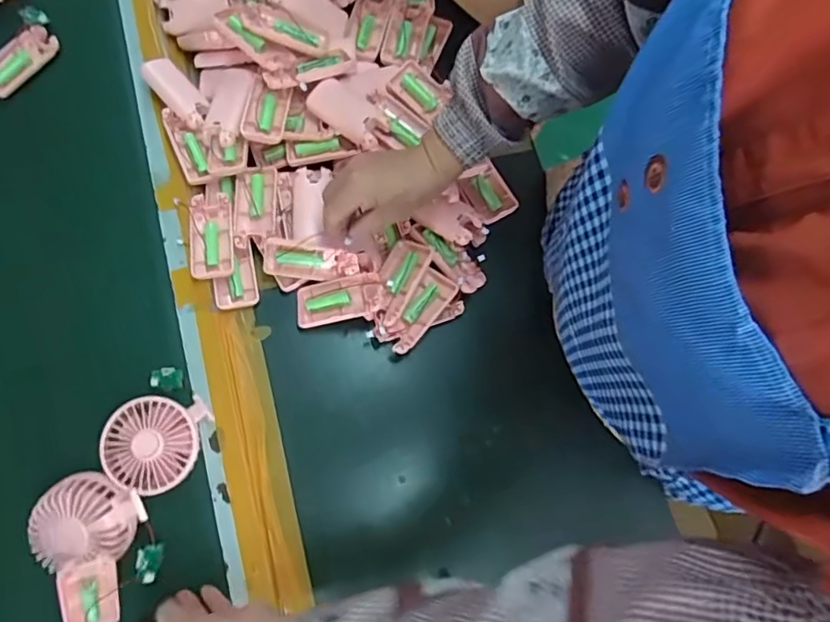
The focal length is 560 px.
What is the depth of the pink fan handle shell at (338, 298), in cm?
58.7
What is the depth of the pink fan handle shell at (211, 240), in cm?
59.6
